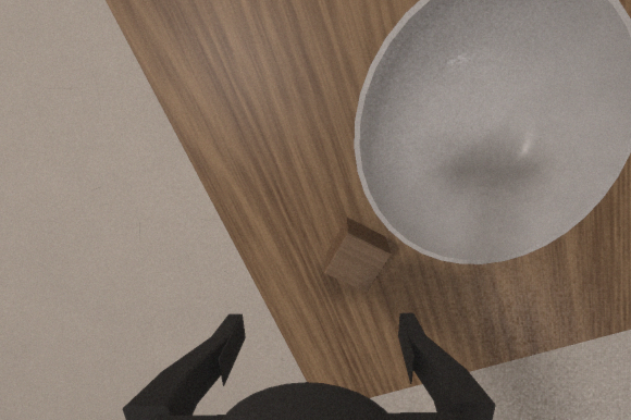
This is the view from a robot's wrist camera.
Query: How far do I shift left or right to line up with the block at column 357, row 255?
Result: right by 2.1 cm
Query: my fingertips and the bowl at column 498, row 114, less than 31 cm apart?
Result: yes
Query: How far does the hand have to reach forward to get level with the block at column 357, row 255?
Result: approximately 7.1 cm
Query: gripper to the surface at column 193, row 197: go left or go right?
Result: left
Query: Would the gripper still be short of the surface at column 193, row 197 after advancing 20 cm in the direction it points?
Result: no
